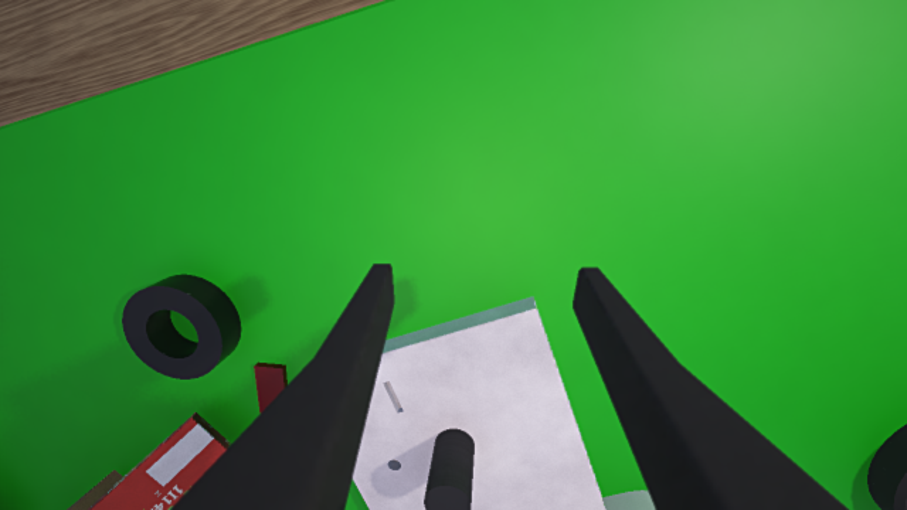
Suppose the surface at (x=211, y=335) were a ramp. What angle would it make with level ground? Around 1°
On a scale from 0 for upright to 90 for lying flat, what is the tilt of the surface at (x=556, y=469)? Around 90°
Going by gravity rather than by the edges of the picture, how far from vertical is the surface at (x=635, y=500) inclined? Around 0°
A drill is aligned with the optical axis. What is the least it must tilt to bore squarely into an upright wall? Around 71°
